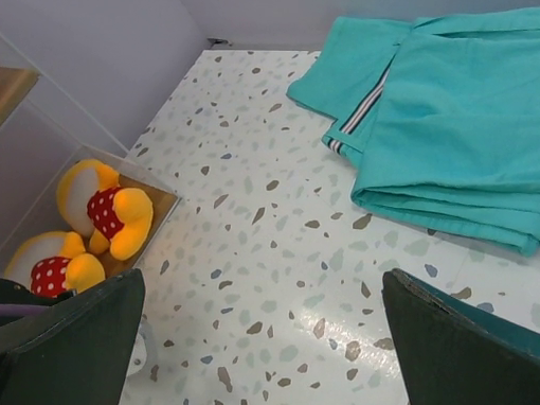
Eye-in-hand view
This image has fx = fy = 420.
What's the range from the camera to the spot at [359, 322] (centimeters)?
39.4 cm.
How far away from the viewer does the spot at [223, 338] sit (centimeters)?
45.3 cm.
What distance separates the spot at [466, 319] from the spot at [359, 322] (centimeters)?
31.6 cm.
